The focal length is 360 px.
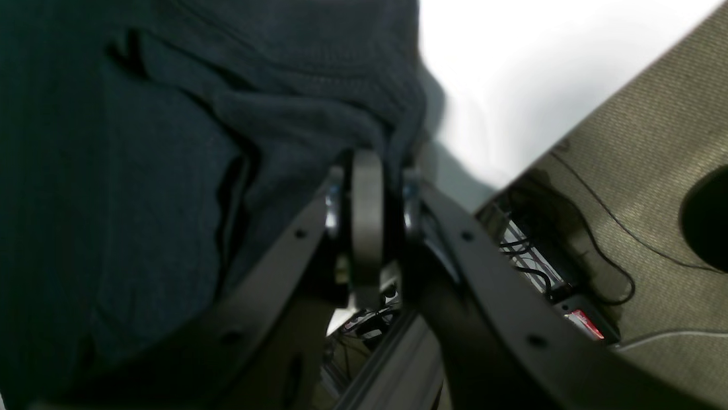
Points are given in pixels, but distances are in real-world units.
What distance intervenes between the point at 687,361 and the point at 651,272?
22.4 centimetres

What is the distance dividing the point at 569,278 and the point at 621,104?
36.2 cm

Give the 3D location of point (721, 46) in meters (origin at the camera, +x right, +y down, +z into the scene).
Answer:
(0.609, -0.270, 0.579)

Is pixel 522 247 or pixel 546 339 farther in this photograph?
pixel 522 247

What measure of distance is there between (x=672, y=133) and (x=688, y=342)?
45.4cm

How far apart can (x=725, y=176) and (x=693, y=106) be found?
0.454ft

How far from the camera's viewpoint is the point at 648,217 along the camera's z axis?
2.293 ft

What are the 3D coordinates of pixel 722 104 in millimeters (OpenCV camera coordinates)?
(630, -176, 599)

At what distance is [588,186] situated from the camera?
73.3 cm

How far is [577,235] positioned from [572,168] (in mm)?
150

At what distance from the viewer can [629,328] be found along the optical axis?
777mm

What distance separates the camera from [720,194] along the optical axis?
0.618 meters

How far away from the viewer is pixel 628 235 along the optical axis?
2.381ft

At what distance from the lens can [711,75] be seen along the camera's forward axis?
59.5cm

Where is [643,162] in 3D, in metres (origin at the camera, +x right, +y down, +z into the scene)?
(0.545, -0.083, 0.677)

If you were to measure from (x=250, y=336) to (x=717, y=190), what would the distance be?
86.8cm

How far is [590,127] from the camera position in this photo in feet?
2.308

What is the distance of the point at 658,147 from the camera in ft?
2.163

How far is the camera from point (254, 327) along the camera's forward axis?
60 millimetres

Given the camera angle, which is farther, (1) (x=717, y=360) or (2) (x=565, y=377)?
(1) (x=717, y=360)

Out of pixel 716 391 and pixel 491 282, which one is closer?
pixel 491 282
